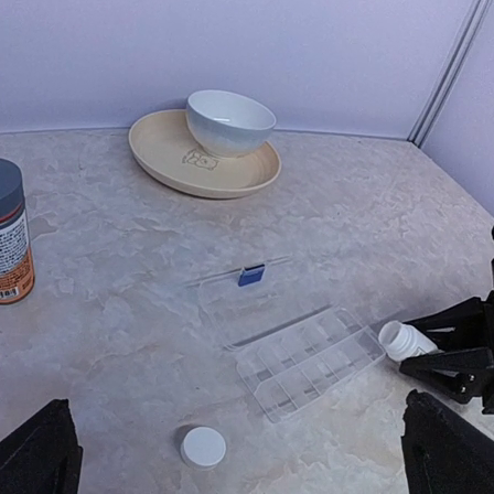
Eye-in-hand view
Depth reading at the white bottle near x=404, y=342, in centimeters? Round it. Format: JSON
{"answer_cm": 29}
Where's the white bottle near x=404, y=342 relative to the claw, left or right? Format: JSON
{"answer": "right"}
